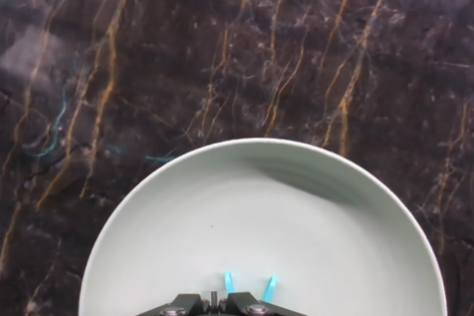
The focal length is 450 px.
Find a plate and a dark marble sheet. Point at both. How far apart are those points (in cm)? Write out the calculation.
Plate: pixel (260, 208), depth ≈ 26.6 cm
Dark marble sheet: pixel (392, 81), depth ≈ 26.3 cm
Offset in the image plane ≈ 10.7 cm
Depth offset = 26.6 - 26.3 = 0.3 cm
Straight-line distance = sqrt(offset in the image plane^2 + depth offset^2) = sqrt(10.7^2 + 0.3^2) = 10.7 cm
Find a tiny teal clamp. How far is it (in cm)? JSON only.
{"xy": [269, 288], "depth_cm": 26.5}
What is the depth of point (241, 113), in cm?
26.9
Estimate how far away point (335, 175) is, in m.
0.248
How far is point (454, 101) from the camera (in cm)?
26.1
